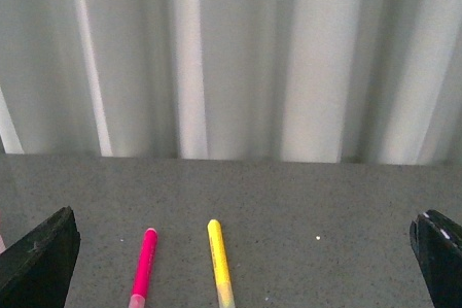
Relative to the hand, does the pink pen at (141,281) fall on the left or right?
left

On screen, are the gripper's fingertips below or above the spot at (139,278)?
above

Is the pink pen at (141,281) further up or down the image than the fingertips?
down

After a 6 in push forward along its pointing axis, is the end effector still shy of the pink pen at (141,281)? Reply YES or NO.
YES

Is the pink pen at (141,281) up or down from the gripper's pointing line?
down

